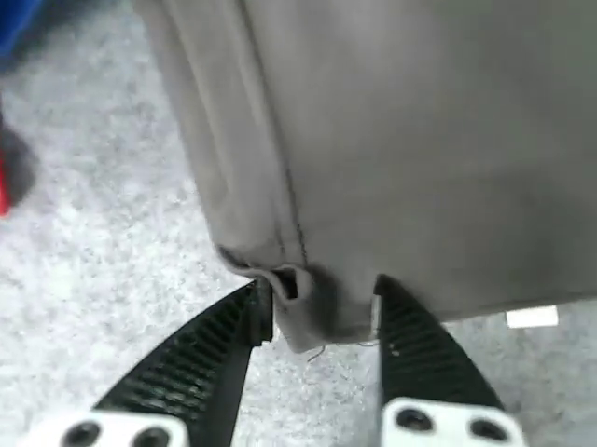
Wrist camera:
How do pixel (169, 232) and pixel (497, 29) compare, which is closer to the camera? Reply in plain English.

That's pixel (497, 29).

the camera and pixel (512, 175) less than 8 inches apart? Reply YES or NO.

YES

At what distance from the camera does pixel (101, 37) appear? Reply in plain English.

Close to 4.7 inches.

